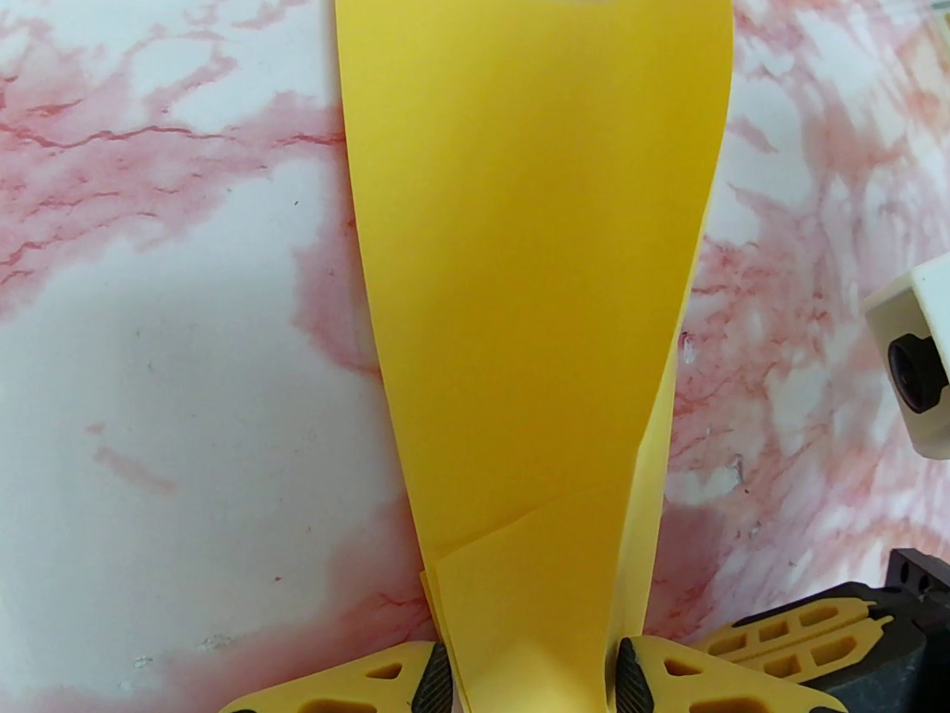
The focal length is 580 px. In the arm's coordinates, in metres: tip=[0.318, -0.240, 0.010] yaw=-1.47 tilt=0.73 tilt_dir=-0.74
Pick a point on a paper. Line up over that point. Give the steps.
Paper: at (535, 277)
Spot straight below the gripper: (475, 630)
Offset right in the image: about 0.012 m
Offset up in the image: about 0.063 m
Image right, in the arm's axes = (cos(yaw), sin(yaw)) = (cos(-1.47), sin(-1.47)) = (0.101, -0.995)
Image up, in the arm's axes = (-sin(yaw), cos(yaw)) = (0.995, 0.101)
Move = offset right * image right + offset up * image up = 0.012 * (0.101, -0.995) + 0.063 * (0.995, 0.101) = (0.064, -0.006) m
Target = tip + move = (0.318, -0.240) + (0.064, -0.006) = (0.382, -0.246) m
Distance to move = sqrt(0.064^2 + (-0.006)^2) = 0.064 m
Lined up to begin with (within 0.02 m)? 0.064 >= 0.02, so no
